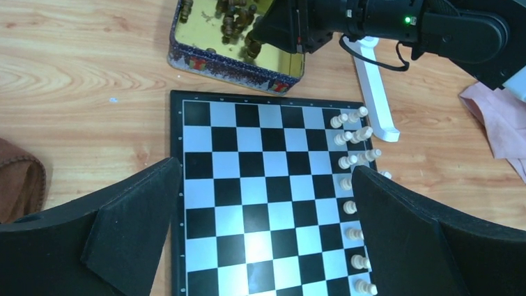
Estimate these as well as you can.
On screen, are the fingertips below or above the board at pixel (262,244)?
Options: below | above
above

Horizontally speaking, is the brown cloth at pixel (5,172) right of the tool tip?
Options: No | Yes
No

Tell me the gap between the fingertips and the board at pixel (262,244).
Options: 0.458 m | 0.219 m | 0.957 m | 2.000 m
0.219 m

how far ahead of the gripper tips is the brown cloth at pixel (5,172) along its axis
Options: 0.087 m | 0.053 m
0.053 m

